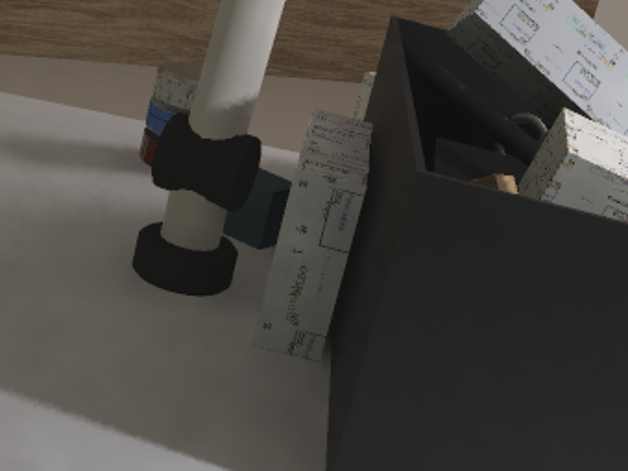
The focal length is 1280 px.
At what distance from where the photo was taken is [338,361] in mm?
937

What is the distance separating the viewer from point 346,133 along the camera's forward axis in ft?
3.594

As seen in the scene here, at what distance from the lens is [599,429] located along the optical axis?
781 mm

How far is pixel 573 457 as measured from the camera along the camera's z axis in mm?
787

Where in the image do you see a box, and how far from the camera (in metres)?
(314, 235), 0.973 metres

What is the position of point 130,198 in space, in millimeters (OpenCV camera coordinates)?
(-177, -36, 1264)

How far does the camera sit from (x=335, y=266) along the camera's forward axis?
0.979m

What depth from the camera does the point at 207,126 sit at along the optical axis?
1.043m

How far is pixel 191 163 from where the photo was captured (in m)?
1.041

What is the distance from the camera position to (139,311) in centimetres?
101.5
